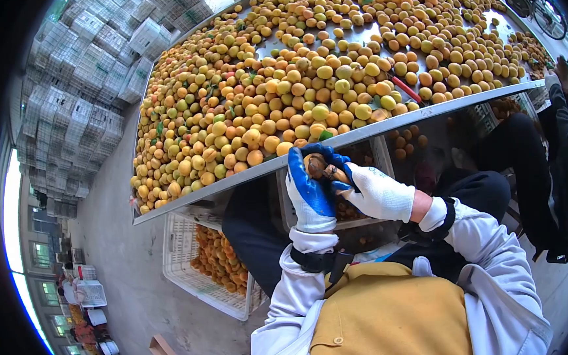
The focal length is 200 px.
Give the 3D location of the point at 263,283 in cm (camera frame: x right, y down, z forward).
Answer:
(-6.3, 29.5, 50.8)

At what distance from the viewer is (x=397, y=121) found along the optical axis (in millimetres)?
386

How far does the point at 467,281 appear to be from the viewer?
205 millimetres

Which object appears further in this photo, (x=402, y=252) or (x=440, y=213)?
(x=402, y=252)

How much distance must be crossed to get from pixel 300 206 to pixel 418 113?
0.35 meters

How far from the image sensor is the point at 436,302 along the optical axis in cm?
17.9

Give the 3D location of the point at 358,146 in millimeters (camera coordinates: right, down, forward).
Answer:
(334, -141, 856)

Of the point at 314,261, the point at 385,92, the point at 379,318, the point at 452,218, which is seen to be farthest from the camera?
the point at 385,92

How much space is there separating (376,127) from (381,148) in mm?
193

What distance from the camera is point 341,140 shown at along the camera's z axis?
1.396 ft

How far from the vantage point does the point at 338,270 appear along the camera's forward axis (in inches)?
12.39

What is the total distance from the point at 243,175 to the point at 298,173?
0.22 m

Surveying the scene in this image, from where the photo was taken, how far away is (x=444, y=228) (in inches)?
8.97

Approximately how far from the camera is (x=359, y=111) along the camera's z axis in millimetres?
424

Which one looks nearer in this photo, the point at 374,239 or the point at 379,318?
the point at 379,318

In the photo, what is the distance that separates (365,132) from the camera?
40.8 cm

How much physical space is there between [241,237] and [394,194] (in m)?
0.41

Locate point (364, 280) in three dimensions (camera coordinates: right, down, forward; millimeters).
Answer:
(145, 193, 316)

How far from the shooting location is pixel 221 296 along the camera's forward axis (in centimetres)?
74.9

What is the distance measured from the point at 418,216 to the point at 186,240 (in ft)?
3.45

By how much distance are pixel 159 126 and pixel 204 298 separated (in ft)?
2.40

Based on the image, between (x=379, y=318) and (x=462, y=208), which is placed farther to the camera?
(x=462, y=208)

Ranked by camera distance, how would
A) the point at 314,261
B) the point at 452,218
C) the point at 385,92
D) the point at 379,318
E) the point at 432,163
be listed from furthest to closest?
the point at 432,163, the point at 385,92, the point at 314,261, the point at 452,218, the point at 379,318
